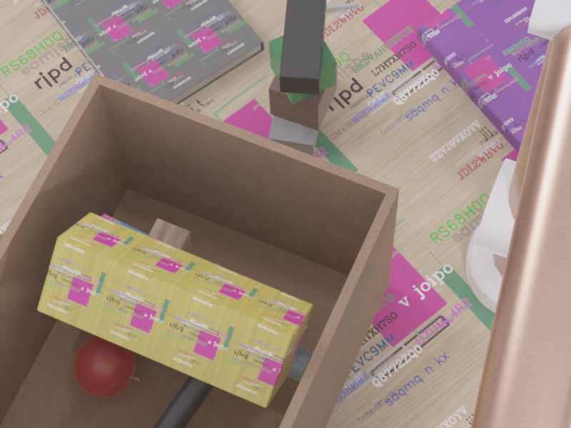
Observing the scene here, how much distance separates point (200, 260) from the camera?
127.6 centimetres

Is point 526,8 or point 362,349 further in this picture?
point 526,8

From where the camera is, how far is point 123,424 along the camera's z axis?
1431mm

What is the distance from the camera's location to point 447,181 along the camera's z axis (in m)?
1.54

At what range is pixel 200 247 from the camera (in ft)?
4.95

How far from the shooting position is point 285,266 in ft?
4.91

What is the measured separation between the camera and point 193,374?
48.63 inches

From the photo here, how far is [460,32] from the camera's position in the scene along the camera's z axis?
1589 mm

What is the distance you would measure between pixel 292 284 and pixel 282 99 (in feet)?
0.62

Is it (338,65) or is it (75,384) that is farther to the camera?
(338,65)

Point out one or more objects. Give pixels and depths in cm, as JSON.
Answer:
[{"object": "block", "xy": [302, 46], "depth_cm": 142.3}]

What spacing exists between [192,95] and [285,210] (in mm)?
237

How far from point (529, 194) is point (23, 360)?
23.58 inches

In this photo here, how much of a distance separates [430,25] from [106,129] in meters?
0.40

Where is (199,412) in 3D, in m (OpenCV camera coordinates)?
(-0.084, 0.194, 1.434)

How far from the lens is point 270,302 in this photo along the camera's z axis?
1.24 metres

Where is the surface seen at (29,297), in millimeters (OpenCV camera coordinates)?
(-239, 78, 1377)

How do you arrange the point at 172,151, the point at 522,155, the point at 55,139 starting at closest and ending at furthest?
the point at 522,155
the point at 172,151
the point at 55,139
